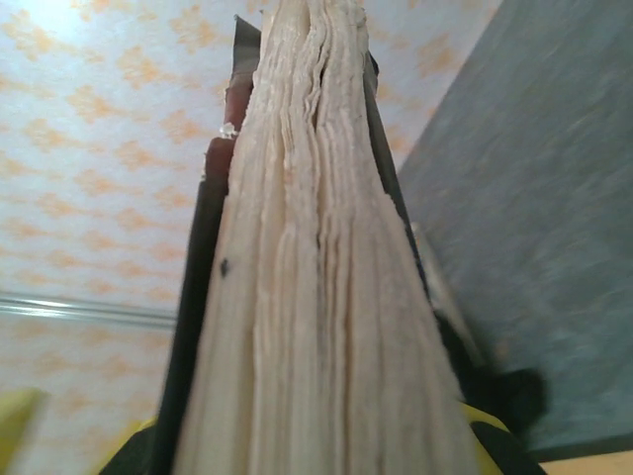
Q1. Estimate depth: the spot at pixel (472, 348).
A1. Approx. 40.3 centimeters.

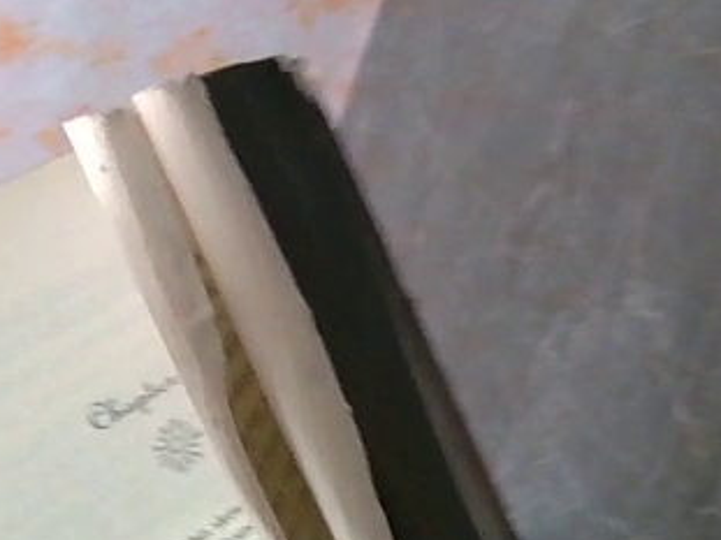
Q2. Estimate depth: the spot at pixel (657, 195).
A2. Approx. 30.3 centimeters.

